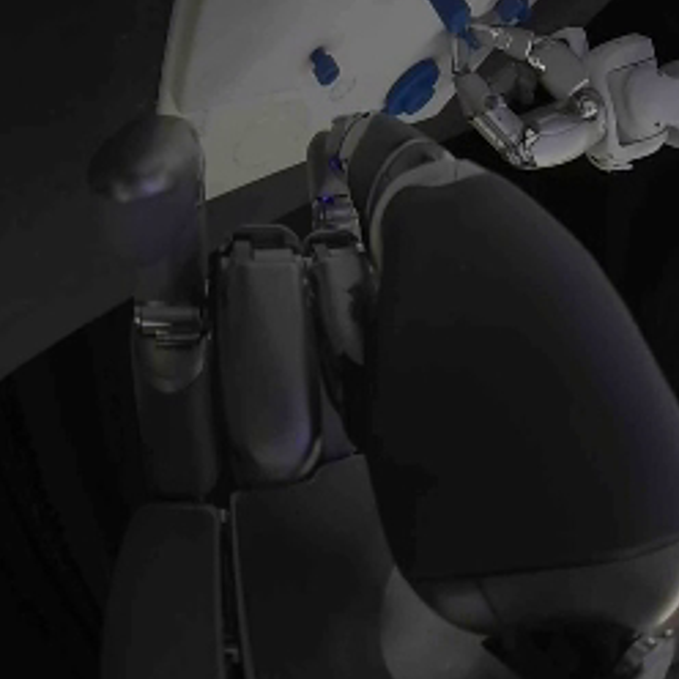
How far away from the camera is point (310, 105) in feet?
0.782

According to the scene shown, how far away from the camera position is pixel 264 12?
125 mm

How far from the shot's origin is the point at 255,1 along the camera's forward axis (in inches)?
4.62

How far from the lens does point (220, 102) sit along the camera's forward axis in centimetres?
15.7

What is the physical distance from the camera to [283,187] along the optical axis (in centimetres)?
35.7

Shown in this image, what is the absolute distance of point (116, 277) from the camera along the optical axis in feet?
0.912

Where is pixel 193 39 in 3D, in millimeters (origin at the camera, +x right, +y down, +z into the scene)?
(-61, -86, 117)

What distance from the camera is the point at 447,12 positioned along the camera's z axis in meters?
0.144

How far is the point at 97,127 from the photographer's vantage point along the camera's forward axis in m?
0.149

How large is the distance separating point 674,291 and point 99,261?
1.186 meters

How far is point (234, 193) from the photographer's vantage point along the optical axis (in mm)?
300

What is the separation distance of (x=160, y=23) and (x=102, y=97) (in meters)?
0.039

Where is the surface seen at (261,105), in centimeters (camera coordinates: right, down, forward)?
(-5.1, -10.9, 20.3)

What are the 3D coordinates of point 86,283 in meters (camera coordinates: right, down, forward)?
(-0.196, -0.023, 0.254)
